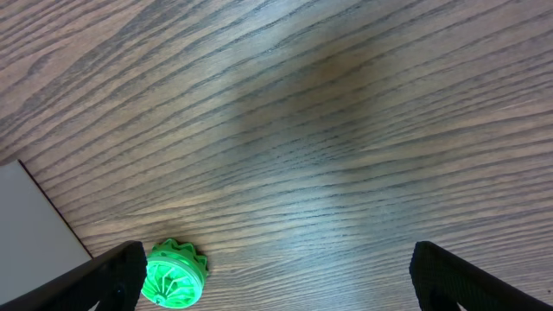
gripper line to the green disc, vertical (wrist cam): 0.091 metres down
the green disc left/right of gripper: left
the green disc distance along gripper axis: 0.076 metres
